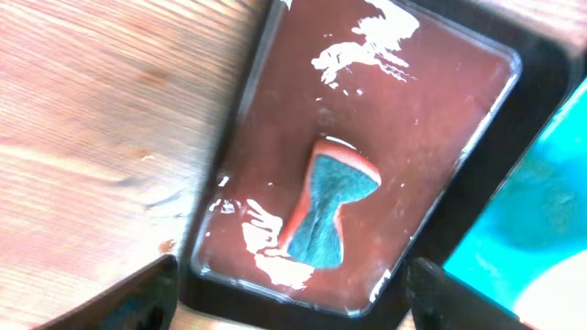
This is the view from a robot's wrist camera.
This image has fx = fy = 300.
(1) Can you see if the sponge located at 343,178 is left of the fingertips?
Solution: Nope.
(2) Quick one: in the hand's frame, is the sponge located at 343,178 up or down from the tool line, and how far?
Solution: Go 2.5 cm down.
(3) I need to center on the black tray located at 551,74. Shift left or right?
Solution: The black tray located at 551,74? right.
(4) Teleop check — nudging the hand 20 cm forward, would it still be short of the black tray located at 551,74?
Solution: Nope.
